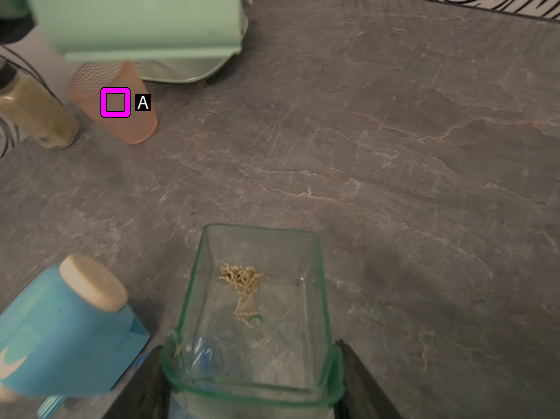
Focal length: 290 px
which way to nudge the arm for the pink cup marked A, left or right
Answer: Left
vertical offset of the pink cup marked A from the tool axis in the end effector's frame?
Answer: Up by 3.6 cm
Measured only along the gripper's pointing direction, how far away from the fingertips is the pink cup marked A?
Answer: Approximately 24.5 cm
